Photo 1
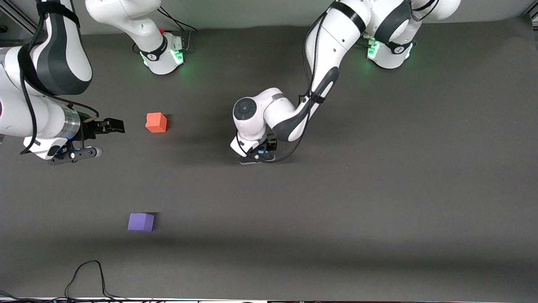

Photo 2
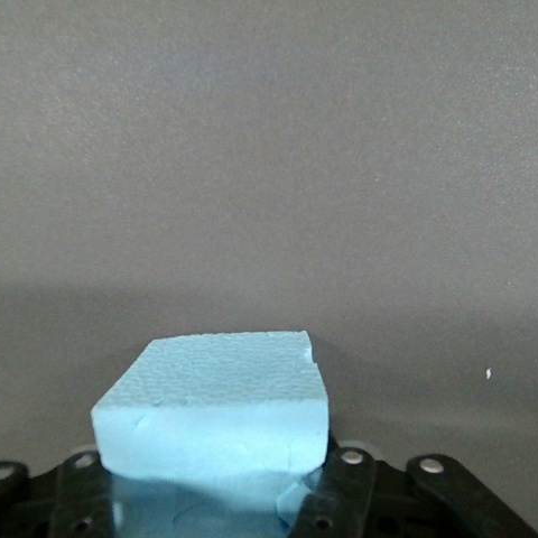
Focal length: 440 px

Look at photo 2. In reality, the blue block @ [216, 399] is 5.6cm wide.
